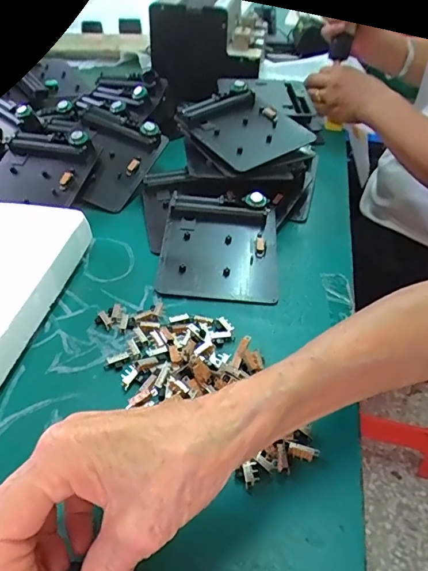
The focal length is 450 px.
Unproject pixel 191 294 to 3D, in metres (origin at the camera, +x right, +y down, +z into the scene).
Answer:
(-0.020, 0.009, 0.403)

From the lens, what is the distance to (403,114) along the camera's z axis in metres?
0.63

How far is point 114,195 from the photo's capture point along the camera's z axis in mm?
512

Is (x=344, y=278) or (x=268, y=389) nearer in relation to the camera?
(x=268, y=389)

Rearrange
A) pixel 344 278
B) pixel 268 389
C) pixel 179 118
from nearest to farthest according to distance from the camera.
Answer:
pixel 268 389 < pixel 344 278 < pixel 179 118

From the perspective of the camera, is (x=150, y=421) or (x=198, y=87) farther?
(x=198, y=87)

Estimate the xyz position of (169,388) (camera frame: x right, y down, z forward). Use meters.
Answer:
(-0.031, 0.073, 0.316)

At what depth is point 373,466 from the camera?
1.11m

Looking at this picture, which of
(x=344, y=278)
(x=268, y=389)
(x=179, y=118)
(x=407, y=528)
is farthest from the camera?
(x=407, y=528)

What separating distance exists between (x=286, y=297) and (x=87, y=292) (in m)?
0.18

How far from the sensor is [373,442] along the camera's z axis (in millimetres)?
1152

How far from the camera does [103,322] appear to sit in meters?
0.37

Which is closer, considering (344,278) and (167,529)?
(167,529)

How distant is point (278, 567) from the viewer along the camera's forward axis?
0.24 metres

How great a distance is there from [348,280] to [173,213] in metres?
0.19

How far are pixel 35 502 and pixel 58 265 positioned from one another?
0.748ft

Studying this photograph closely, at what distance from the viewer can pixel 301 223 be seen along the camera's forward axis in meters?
0.51

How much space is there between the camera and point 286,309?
1.305 ft

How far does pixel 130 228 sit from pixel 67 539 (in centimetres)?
31.5

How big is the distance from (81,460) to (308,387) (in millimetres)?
115

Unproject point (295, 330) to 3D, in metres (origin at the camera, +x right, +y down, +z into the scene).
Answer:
(0.069, 0.038, 0.380)

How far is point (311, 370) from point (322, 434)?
0.276 ft

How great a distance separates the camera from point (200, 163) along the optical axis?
50.9cm
